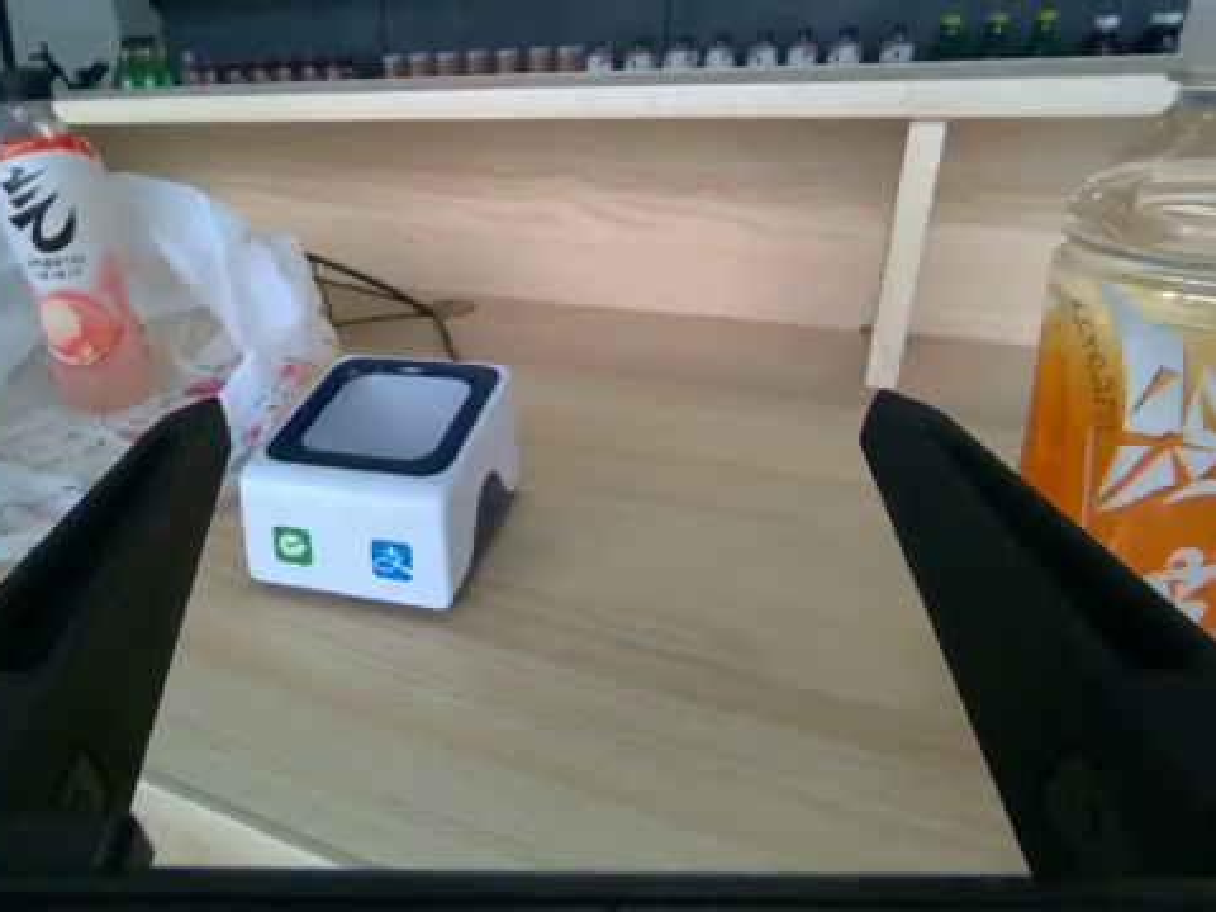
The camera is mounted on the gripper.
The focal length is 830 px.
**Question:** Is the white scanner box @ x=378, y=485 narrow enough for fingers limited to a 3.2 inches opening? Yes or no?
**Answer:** no

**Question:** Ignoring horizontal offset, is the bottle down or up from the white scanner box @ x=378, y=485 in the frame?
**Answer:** up

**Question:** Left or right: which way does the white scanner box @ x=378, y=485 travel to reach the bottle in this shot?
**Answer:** left

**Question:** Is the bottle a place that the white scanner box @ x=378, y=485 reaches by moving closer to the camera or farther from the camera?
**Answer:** farther

